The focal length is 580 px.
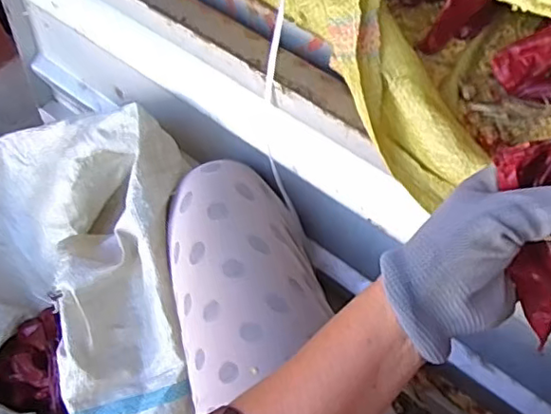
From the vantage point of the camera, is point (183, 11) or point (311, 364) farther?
point (183, 11)

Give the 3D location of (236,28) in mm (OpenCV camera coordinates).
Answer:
(-36, -157, 555)

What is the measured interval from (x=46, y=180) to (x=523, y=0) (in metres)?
0.659

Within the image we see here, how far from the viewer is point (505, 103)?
0.471 metres

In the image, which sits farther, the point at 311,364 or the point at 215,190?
the point at 215,190

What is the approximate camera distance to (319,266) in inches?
25.86

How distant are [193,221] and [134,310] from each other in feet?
0.459

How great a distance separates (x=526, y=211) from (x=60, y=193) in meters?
0.584

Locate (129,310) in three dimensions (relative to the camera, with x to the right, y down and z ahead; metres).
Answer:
(-0.161, 0.114, 0.625)

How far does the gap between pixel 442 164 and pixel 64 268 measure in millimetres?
409

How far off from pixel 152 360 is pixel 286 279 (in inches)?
7.76

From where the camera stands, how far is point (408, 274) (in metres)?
0.309

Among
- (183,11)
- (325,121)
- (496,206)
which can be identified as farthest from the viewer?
(183,11)

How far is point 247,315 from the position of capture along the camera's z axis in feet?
1.652

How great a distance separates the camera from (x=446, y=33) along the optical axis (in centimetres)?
48.9

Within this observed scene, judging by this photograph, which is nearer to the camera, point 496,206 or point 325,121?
point 496,206

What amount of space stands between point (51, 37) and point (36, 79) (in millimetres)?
142

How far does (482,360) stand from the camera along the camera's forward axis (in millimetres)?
573

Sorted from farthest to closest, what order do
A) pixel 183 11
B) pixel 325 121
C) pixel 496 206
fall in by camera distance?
pixel 183 11
pixel 325 121
pixel 496 206

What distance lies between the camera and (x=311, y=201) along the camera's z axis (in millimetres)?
592

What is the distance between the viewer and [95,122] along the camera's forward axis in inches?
26.87

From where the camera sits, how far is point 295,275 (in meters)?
0.543

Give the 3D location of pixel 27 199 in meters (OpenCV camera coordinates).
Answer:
(-0.364, -0.008, 0.849)
